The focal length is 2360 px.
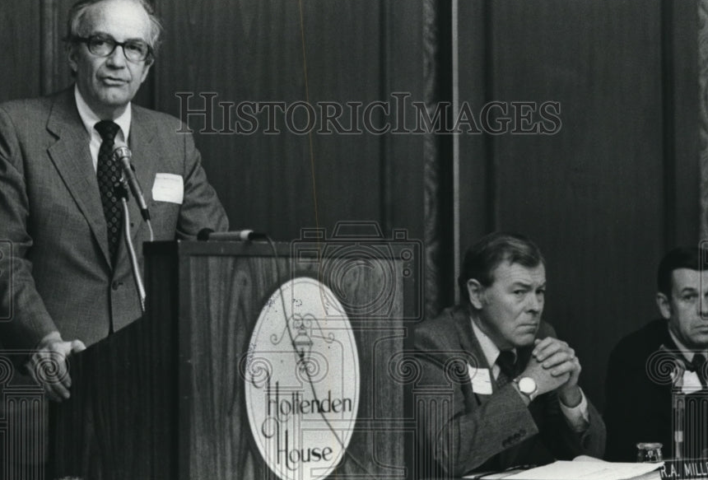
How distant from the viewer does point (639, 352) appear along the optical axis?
8569mm

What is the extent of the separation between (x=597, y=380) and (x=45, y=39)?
2.33m

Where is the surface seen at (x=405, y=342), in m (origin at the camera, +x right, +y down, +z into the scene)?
(0.18, 0.37, 8.41)

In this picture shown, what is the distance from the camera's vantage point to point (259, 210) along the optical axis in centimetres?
846

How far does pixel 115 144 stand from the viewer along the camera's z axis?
8392 millimetres

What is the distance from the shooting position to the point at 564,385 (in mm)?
8538

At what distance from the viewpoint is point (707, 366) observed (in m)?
8.61

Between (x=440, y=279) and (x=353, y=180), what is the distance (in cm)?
47

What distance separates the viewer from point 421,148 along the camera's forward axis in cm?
854

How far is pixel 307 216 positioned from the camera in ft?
27.8

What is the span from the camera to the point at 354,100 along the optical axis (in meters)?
8.53

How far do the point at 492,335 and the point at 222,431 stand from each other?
3.82 feet

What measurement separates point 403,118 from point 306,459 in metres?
1.29

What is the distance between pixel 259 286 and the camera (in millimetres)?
7797

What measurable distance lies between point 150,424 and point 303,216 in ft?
3.89

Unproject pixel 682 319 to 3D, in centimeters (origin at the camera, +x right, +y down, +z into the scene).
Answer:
(120, 29, 859)

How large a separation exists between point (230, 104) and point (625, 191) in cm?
147

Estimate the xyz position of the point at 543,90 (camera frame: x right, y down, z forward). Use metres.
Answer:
(0.69, -0.54, 8.56)
